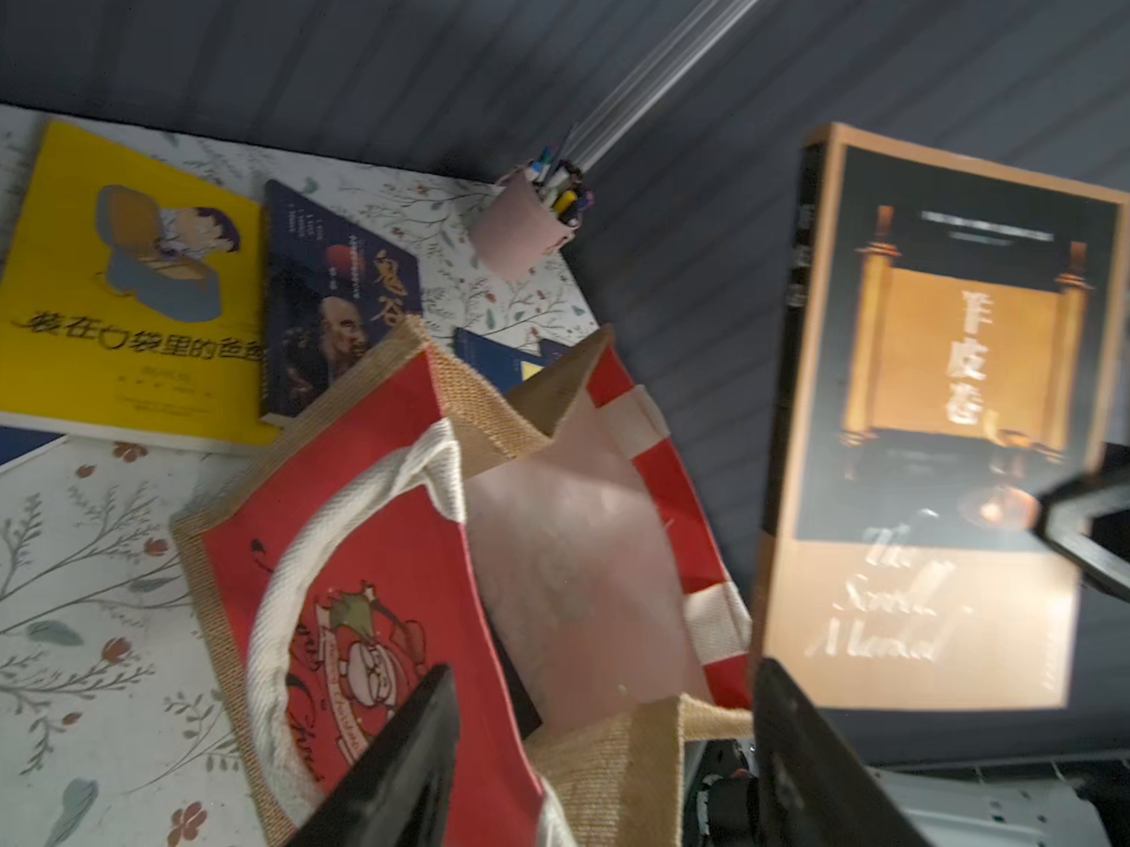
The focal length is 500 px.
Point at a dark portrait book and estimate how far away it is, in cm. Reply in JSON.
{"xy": [341, 288], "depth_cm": 44.3}
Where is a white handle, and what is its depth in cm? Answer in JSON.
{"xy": [425, 465], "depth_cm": 19.1}
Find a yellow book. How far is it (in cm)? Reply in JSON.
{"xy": [123, 351], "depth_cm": 31.0}
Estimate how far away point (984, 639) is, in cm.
20.0
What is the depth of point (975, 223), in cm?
18.9
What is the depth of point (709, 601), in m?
0.31
